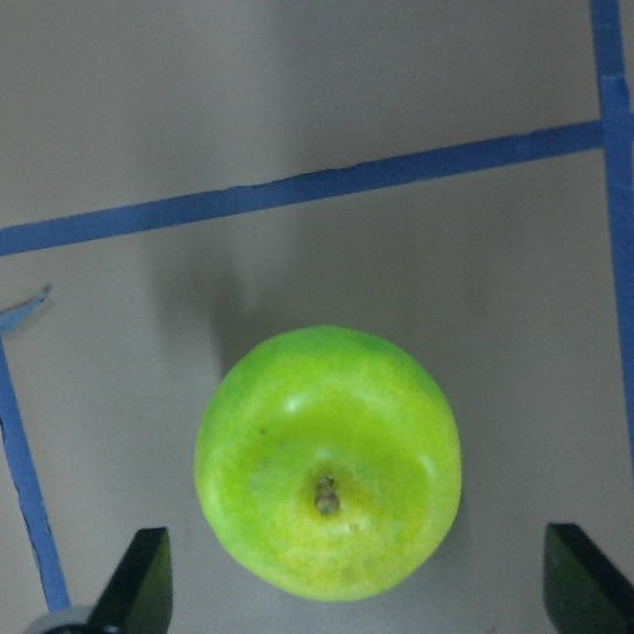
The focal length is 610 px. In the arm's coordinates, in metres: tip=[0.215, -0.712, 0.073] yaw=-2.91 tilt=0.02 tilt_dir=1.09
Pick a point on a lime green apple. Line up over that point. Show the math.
Lime green apple: pixel (326, 456)
Where the gripper would land: (351, 522)
Error right in the image ~ -0.007 m
Error up in the image ~ 0.019 m
Image right, in the arm's axes = (cos(yaw), sin(yaw)) = (cos(-2.91), sin(-2.91)) = (-0.973, -0.230)
Image up, in the arm's axes = (-sin(yaw), cos(yaw)) = (0.230, -0.973)
Move = error right * image right + error up * image up = -0.007 * (-0.973, -0.230) + 0.019 * (0.230, -0.973) = (0.011, -0.017) m
New position = tip + move = (0.215, -0.712) + (0.011, -0.017) = (0.226, -0.729) m
Length of the move = sqrt(0.011**2 + (-0.017)**2) = 0.02025 m
Lined up already (within 0.02 m)? 0.02025 >= 0.02, so no
